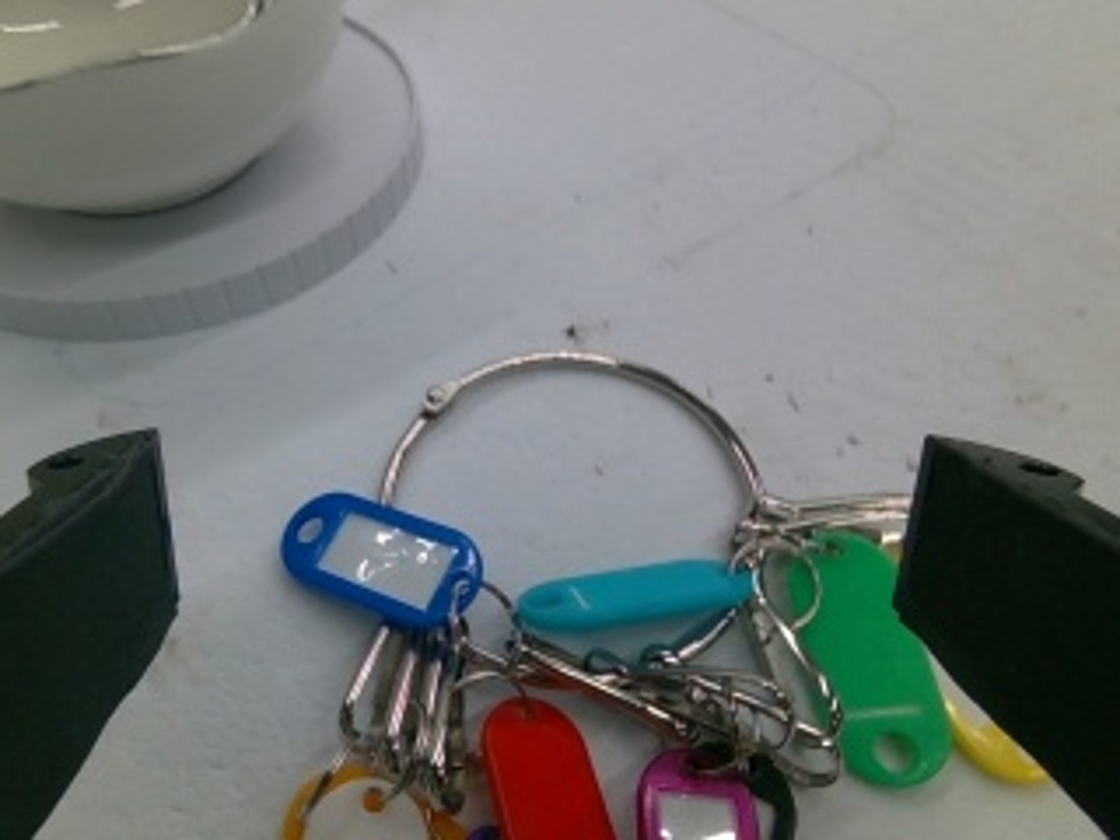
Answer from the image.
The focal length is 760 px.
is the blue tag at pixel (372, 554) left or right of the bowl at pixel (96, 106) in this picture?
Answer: right
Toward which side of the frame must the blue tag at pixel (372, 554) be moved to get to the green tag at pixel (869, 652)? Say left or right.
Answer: right
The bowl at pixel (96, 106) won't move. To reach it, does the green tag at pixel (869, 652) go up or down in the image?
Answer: up
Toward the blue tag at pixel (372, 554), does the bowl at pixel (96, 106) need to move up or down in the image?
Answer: down
